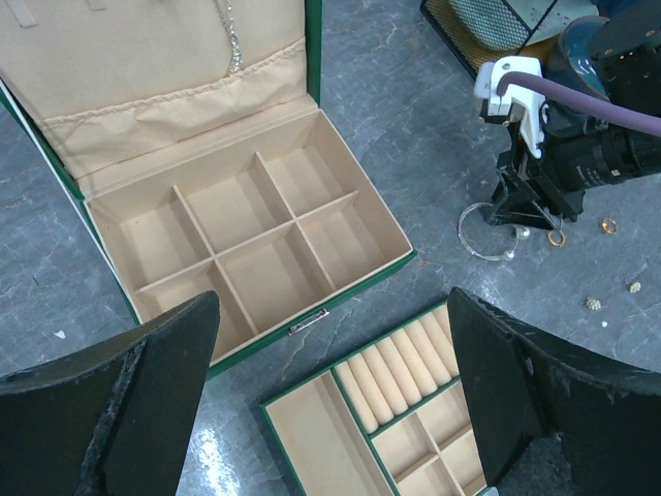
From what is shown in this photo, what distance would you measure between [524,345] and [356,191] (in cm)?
31.4

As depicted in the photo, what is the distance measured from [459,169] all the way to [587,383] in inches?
17.08

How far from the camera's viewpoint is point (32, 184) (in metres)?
0.375

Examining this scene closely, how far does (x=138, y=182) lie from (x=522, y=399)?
1.100 feet

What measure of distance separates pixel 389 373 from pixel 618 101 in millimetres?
271

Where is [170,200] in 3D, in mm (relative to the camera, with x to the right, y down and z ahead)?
(-159, -46, 387)

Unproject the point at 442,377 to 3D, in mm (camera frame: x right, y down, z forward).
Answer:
(96, 117, 367)

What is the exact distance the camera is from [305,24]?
34.0 centimetres

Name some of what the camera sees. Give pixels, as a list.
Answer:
- chain (232, 42)

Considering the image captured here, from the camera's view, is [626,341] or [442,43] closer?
[626,341]

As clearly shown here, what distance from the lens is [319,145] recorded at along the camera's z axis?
16.83 inches

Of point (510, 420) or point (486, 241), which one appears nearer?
point (510, 420)

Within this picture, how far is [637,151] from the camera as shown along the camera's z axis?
29.7 cm

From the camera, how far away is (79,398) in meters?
0.069

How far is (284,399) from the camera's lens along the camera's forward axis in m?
0.349

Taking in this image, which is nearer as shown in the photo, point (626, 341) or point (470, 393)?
point (470, 393)

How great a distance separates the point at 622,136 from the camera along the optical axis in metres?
0.299

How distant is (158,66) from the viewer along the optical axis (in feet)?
0.980
